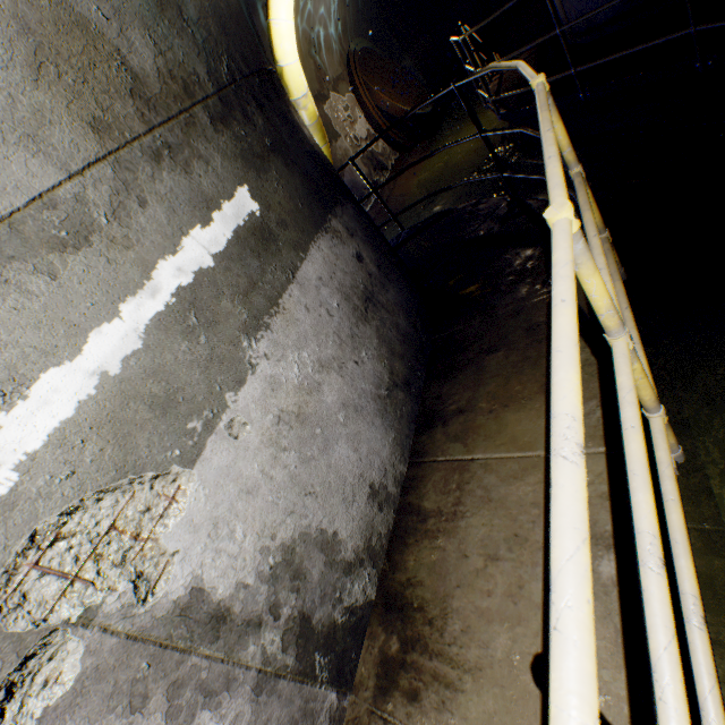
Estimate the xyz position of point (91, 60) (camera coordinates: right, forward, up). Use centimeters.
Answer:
(-104, 139, 115)

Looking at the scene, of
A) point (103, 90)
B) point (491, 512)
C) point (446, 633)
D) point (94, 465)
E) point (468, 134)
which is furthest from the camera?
point (468, 134)

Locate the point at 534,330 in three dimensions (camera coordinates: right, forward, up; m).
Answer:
(1.17, 2.48, 0.22)

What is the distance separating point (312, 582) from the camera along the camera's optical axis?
176cm

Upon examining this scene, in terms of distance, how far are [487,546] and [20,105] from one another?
2.53 meters

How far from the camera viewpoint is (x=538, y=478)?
1.83m

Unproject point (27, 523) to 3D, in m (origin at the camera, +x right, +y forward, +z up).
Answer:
(-1.01, 1.09, -0.48)

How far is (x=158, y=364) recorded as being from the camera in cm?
145

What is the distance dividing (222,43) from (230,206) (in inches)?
38.5

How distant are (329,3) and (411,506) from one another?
11.0m

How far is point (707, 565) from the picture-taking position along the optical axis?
1.86 metres

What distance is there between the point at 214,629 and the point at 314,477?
0.73m

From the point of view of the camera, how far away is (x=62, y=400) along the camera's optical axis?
3.95 feet

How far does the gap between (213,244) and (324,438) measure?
1.15 metres

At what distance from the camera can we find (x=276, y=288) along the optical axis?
200 cm

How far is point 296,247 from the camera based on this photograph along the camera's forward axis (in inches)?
86.8

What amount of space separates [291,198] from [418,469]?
1917mm

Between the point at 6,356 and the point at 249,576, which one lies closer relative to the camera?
the point at 6,356

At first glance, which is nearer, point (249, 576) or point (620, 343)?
point (620, 343)

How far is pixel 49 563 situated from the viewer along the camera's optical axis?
111cm

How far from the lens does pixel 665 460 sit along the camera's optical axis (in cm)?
129

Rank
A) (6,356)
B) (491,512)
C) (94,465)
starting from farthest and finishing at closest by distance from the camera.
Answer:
(491,512), (94,465), (6,356)
